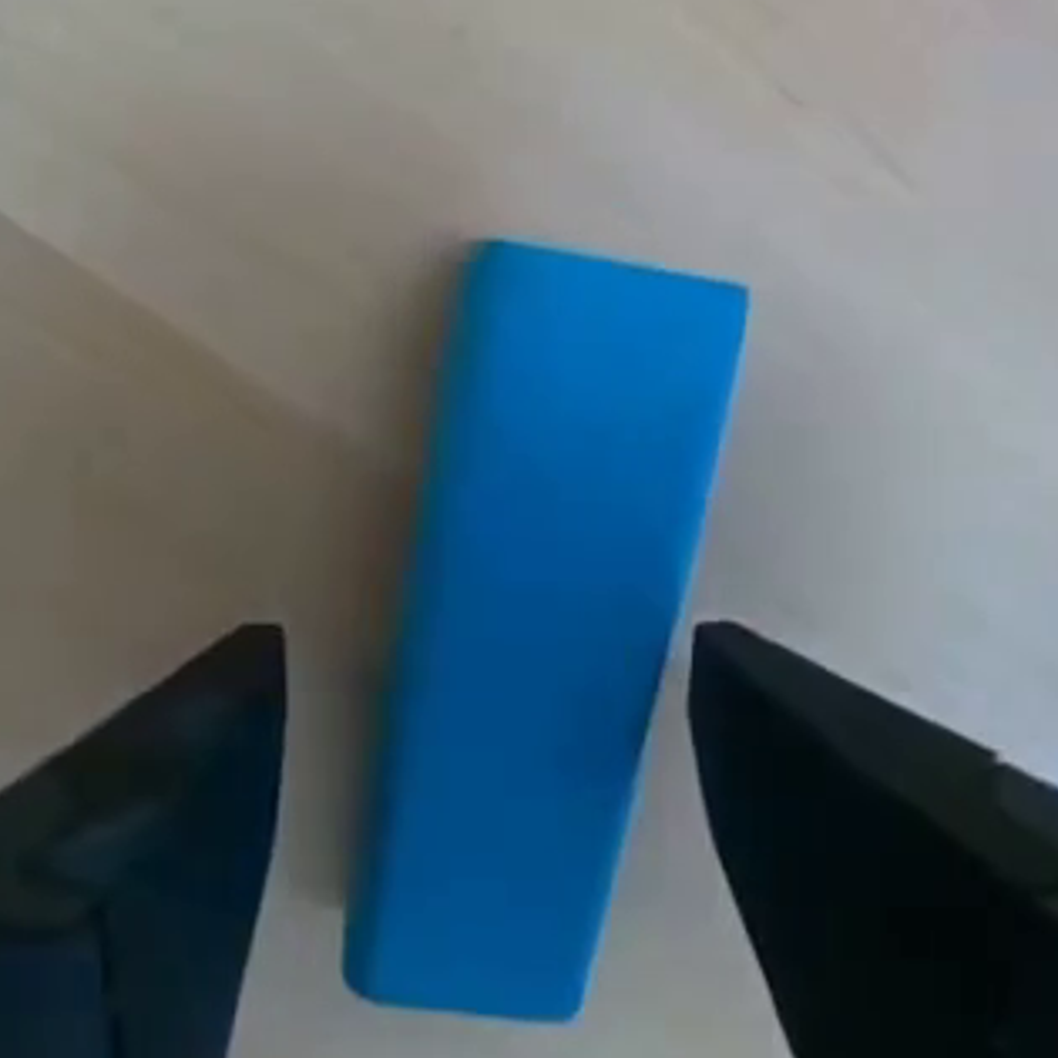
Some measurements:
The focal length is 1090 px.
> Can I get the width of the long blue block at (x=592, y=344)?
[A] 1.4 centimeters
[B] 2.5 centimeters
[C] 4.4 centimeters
[B] 2.5 centimeters
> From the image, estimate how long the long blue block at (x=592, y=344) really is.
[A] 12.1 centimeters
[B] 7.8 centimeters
[B] 7.8 centimeters
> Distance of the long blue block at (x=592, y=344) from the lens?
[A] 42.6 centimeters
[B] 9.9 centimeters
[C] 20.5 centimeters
[B] 9.9 centimeters
